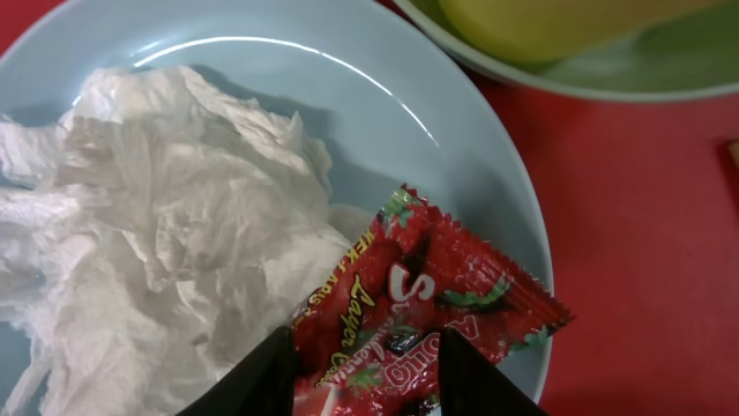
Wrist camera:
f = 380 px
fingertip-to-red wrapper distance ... 28 mm.
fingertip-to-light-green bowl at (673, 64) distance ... 108 mm.
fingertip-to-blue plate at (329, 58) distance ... 80 mm.
